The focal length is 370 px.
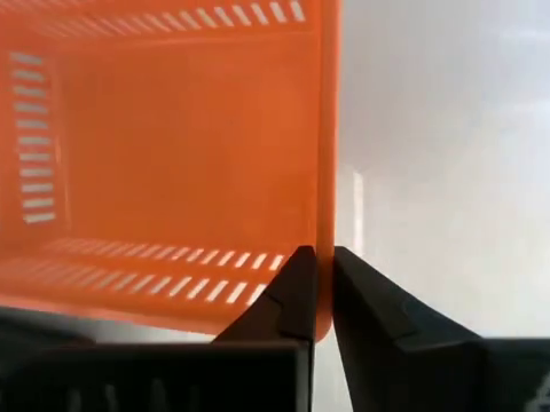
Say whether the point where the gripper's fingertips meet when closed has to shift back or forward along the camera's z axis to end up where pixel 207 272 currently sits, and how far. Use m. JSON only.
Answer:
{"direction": "forward", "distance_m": 0.062}

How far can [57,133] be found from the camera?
20.3 cm

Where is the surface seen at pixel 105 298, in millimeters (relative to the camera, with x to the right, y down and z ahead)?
(-66, 36, 150)

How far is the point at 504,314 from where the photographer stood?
0.202 metres

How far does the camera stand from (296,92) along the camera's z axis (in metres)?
0.174

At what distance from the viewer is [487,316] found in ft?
0.664

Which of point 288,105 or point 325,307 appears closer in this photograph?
point 325,307

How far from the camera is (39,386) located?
3.6 cm

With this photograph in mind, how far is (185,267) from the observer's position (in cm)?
17.6

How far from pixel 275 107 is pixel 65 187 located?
12.2 cm

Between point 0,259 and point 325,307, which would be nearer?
point 325,307

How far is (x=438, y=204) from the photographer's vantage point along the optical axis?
186mm

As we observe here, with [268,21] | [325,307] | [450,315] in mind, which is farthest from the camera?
[450,315]

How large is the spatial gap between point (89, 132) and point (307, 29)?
0.122 m

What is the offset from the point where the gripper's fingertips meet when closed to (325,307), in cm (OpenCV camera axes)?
(-0.4, 0.7, -1.2)

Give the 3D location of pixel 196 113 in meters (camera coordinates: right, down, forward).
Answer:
(-0.038, -0.045, 0.186)

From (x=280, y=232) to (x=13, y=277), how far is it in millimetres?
118

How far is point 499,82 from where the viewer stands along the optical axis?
0.168 metres

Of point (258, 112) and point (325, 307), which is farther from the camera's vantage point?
point (258, 112)

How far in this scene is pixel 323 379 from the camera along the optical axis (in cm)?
21.9

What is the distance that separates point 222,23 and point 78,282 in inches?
5.14

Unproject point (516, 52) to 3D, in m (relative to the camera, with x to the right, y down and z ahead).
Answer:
(0.111, -0.071, 0.163)

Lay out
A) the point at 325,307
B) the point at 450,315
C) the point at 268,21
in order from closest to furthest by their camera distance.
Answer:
1. the point at 325,307
2. the point at 268,21
3. the point at 450,315

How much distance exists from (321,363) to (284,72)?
16.1cm

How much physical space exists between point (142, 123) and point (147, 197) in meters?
0.038

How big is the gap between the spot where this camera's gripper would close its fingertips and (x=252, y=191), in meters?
0.088

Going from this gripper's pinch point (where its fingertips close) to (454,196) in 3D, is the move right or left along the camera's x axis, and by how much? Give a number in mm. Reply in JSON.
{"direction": "right", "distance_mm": 74}
